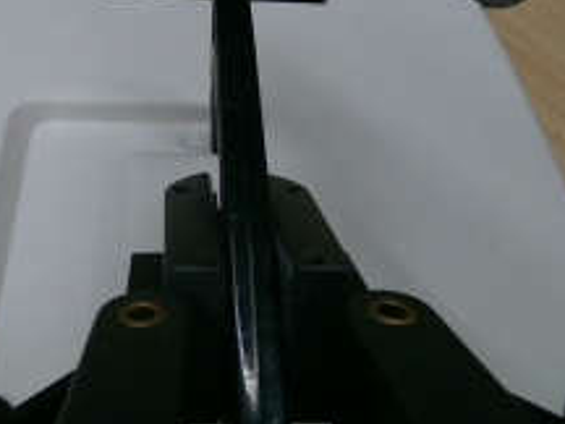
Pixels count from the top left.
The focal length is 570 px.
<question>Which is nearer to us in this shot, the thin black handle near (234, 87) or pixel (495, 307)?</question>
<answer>thin black handle near (234, 87)</answer>
